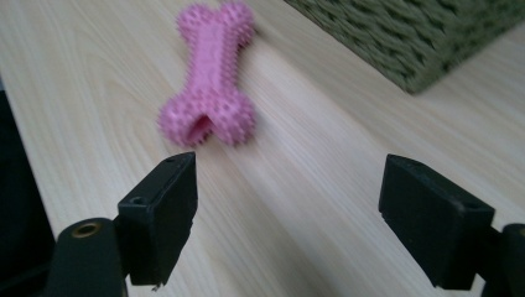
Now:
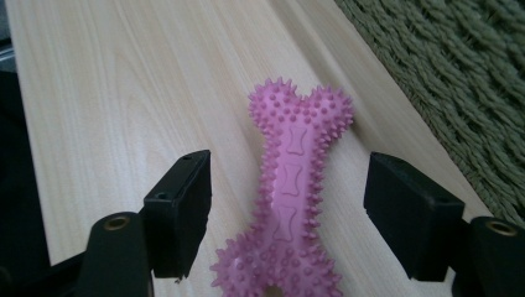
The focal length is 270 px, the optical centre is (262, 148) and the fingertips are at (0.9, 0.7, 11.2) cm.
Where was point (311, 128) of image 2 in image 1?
[222, 25]
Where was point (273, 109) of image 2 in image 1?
[192, 19]
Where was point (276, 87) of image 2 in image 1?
[193, 6]
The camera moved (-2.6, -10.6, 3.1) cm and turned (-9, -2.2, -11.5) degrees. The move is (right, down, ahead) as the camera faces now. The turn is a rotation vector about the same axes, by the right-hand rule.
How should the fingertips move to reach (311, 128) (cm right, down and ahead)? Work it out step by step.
In image 1: (222, 25)
Lens distortion: small
Without the rotation = (222, 25) rotated by (9, 2.2, 11.5) degrees = (261, -35)
Shift in y = -35 - 128 = -163 px
Pixels from centre = -35 - 148 = -183 px
Depth = (focal length * move down - pixels from centre * move ahead) / shift = (270 * (-10.6) - (-183) * 3.1) / (-163) = (-2862 - (-567.3)) / (-163) = -2294.7 / (-163) = 14.1 cm
Right of the camera = (x - centre x) * depth / focal length = (311 - 262) * 14.1 / 270 = 2.6 cm
Down from the camera = (y - centre y) * depth / focal length = (128 - 148) * 14.1 / 270 = -1.0 cm
From the fingertips = (right, down, depth) - fingertips = (2.6, -1.0, 14.1) - (0.9, 0.7, 11.2) = (1.7, -1.7, 2.9) cm
Is that point where the fingertips would close? no
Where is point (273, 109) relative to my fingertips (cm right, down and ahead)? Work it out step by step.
In image 1: (192, 19)
Lens distortion: small
Without the rotation = (192, 19) rotated by (9, 2.2, 11.5) degrees = (231, -48)
Shift in y = -48 - 109 = -157 px
Pixels from centre = -48 - 148 = -196 px
Depth = (focal length * move down - pixels from centre * move ahead) / shift = (270 * (-10.6) - (-196) * 3.1) / (-157) = (-2862 - (-607.6)) / (-157) = -2254.4 / (-157) = 14.4 cm
Right of the camera = (x - centre x) * depth / focal length = (273 - 262) * 14.4 / 270 = 0.6 cm
Down from the camera = (y - centre y) * depth / focal length = (109 - 148) * 14.4 / 270 = -2.1 cm
From the fingertips = (right, down, depth) - fingertips = (0.6, -2.1, 14.4) - (0.9, 0.7, 11.2) = (-0.3, -2.8, 3.2) cm
Is that point where the fingertips would close? no
